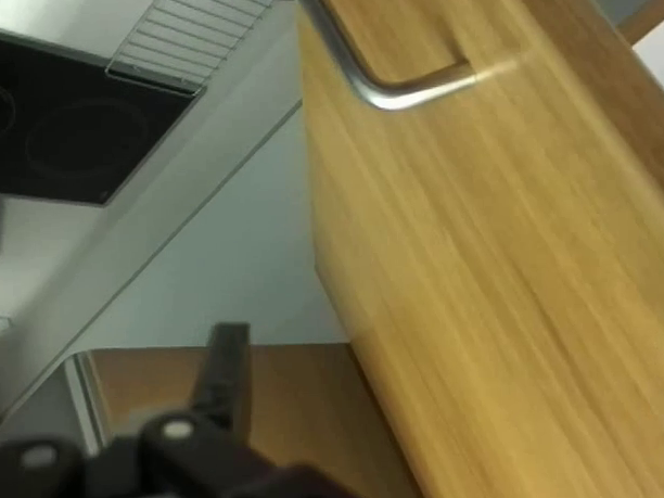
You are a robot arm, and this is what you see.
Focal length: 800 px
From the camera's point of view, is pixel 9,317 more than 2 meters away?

No

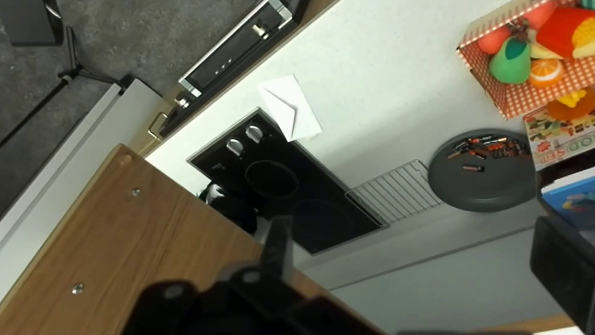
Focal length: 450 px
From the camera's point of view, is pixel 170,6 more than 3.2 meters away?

No

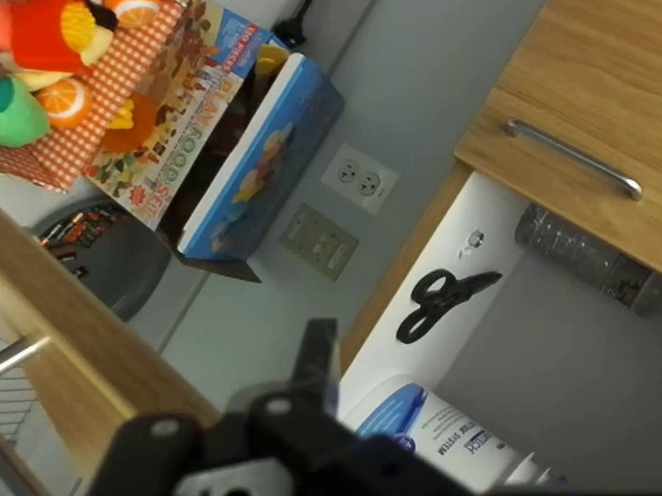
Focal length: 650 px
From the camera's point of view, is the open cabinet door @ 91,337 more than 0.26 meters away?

No

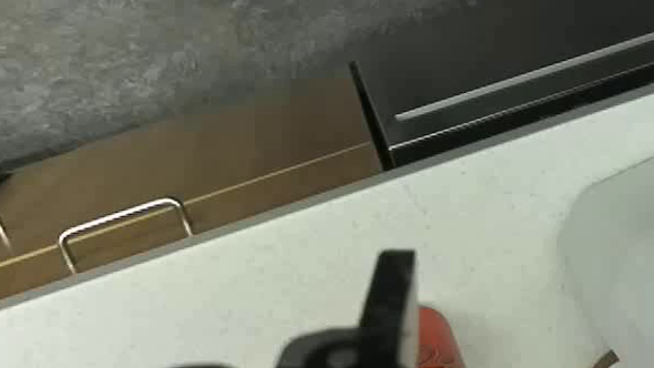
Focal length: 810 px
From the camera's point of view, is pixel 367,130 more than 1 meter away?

No

